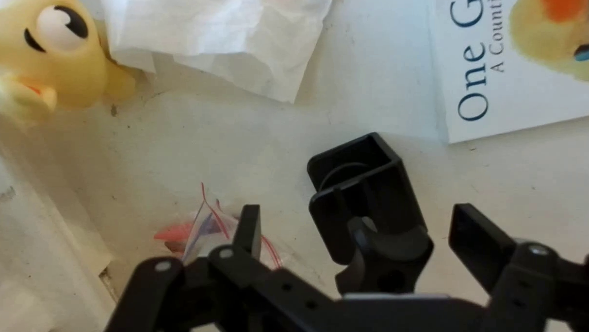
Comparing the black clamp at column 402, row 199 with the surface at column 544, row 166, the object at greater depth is the surface at column 544, row 166.
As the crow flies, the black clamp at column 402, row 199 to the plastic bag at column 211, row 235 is 14.3 centimeters.
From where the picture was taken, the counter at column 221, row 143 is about 24.9 centimeters away.
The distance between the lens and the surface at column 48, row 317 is 20.9 centimeters.
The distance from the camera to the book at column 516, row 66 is 21.6 centimeters.
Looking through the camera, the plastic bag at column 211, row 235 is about 26.0 centimeters away.
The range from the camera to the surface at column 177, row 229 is 27.0 centimeters.
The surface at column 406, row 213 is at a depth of 18.5 centimeters.
